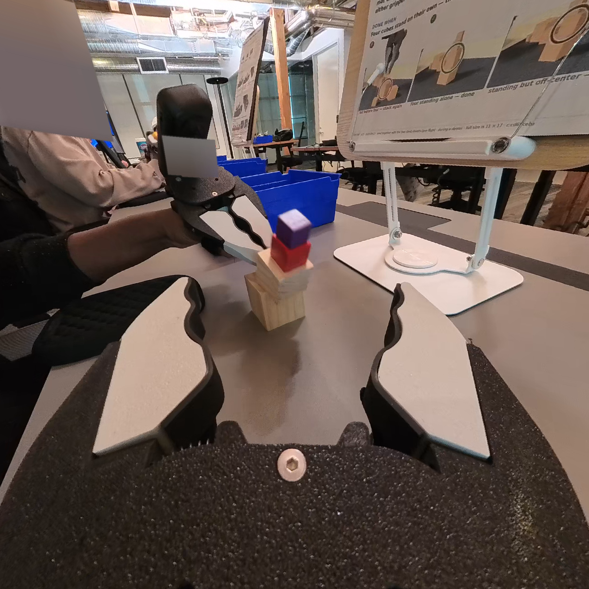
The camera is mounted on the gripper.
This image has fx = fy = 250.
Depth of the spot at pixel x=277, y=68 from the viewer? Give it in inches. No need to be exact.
Maybe 171 in.
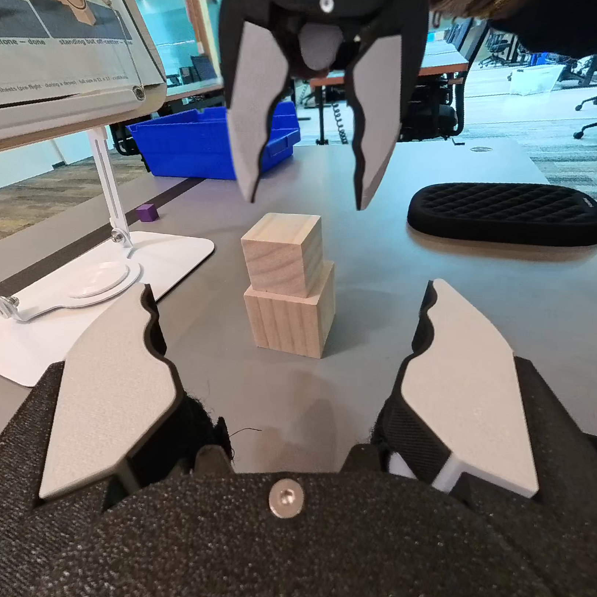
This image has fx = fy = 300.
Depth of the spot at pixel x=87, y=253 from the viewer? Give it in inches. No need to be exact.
Maybe 15 in.
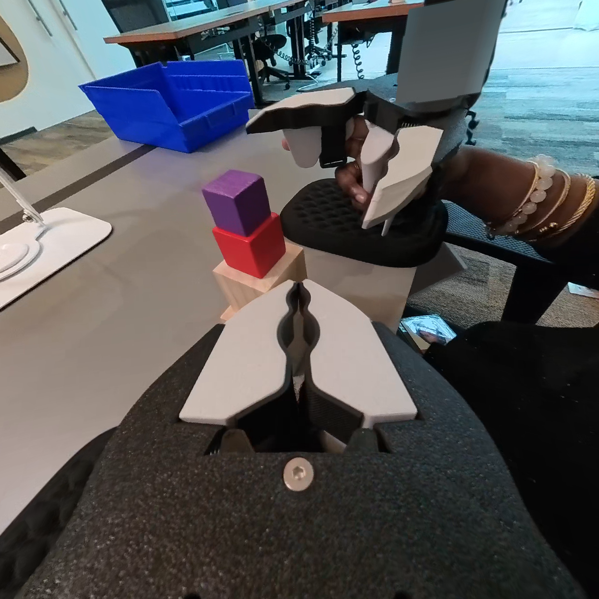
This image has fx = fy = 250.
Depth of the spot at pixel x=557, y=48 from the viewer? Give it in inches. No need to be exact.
Maybe 120 in.
